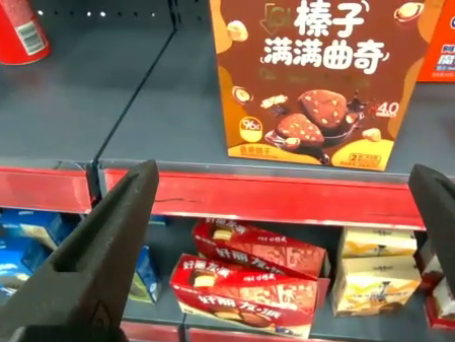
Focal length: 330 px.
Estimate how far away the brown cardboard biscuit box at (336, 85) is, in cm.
22.9
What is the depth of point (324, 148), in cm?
27.2
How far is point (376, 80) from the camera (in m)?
0.22
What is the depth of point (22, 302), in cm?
6.8
